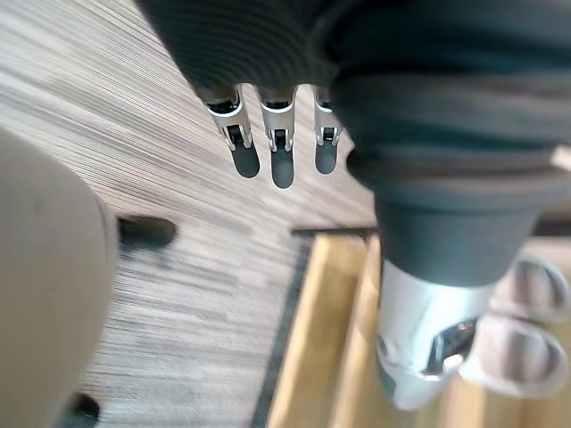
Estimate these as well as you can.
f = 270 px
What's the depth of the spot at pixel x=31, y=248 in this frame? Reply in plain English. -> 132 millimeters from the camera.
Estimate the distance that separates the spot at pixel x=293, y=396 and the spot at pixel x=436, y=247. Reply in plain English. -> They're about 639 millimeters apart.
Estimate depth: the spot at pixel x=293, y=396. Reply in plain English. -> I'd estimate 589 millimeters.
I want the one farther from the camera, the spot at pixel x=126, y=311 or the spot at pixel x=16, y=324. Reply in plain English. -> The spot at pixel x=126, y=311 is further.
